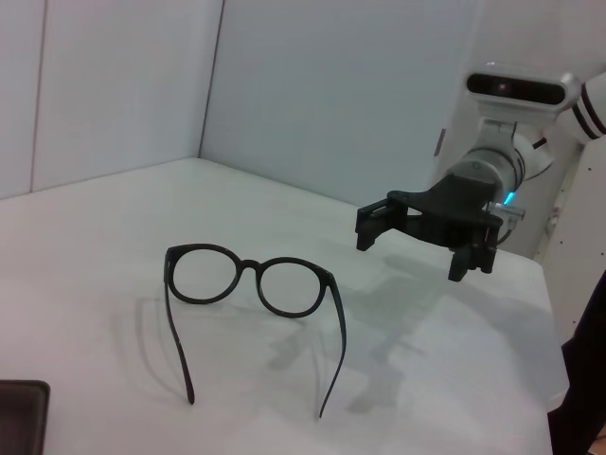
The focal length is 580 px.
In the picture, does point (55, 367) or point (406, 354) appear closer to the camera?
point (55, 367)

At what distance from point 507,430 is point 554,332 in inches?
9.23

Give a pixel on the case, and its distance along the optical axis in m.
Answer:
(19, 417), 0.308 m

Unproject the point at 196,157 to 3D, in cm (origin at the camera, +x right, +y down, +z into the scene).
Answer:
(-17.6, -12.7, 101.4)

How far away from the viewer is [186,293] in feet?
1.692

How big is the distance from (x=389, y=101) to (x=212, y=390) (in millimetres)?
615

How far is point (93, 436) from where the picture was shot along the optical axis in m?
0.327

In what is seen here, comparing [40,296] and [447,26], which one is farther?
[447,26]

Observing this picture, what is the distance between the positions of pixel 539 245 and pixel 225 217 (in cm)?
145.0

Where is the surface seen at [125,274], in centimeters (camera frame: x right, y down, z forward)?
(-15.5, 4.0, 52.3)

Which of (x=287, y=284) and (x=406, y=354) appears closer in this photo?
(x=406, y=354)

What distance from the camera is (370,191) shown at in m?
0.929

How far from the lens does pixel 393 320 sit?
0.557 meters

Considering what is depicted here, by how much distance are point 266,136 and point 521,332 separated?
53.3 cm

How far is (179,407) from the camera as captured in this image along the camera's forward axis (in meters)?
0.366

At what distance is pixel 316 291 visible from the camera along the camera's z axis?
22.92 inches

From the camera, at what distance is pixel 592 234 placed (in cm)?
178.5

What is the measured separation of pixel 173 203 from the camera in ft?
2.440
